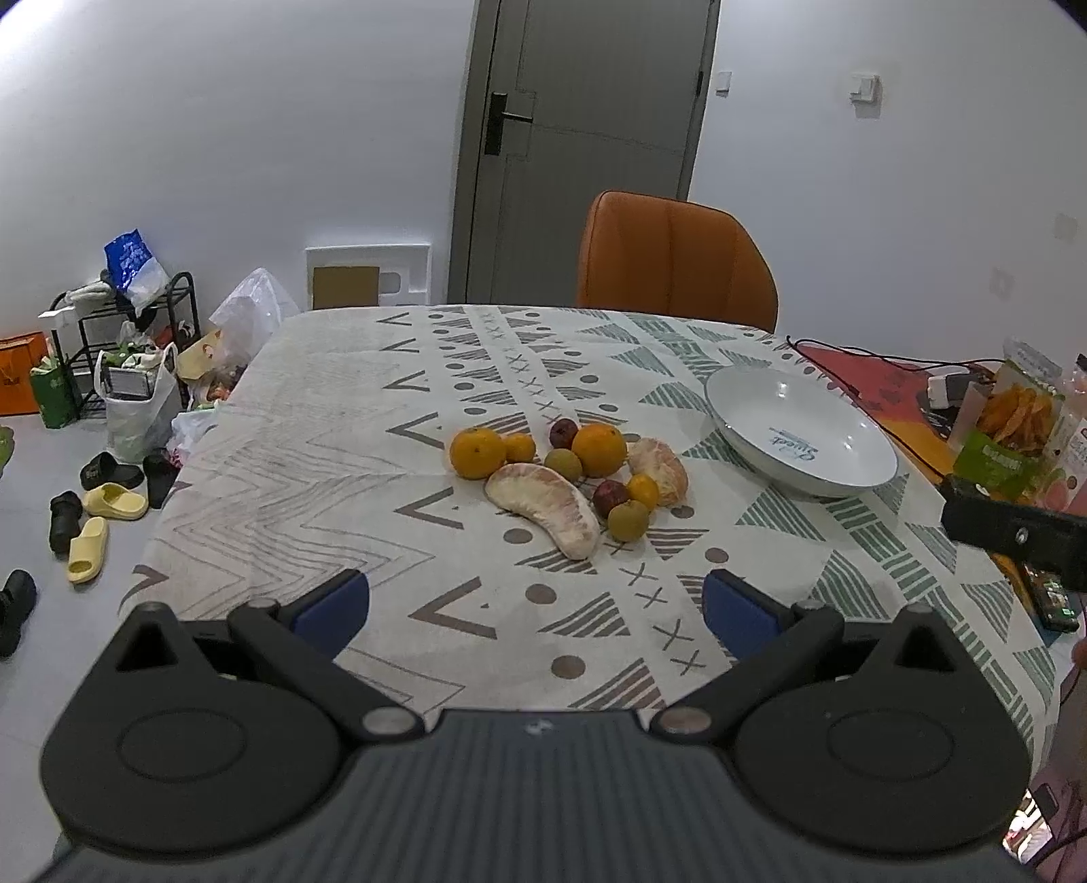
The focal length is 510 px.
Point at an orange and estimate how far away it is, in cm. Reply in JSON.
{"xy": [598, 445], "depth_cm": 36.1}
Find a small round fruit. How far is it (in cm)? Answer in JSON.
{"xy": [477, 452], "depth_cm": 34.3}
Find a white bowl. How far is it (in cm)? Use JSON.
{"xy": [787, 424], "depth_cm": 47.9}
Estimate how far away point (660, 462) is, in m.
0.37
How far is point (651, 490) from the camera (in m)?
0.34
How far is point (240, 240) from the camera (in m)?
1.47
